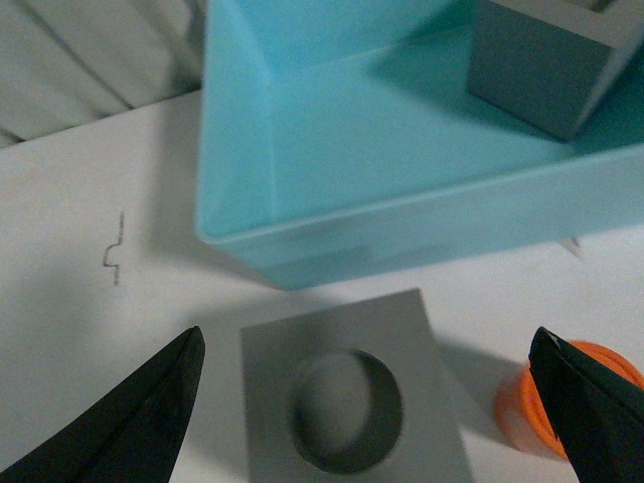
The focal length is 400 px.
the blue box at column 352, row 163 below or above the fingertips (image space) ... above
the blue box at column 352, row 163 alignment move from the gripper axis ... right by 1.6cm, down by 3.3cm
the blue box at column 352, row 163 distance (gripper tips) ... 23.6cm
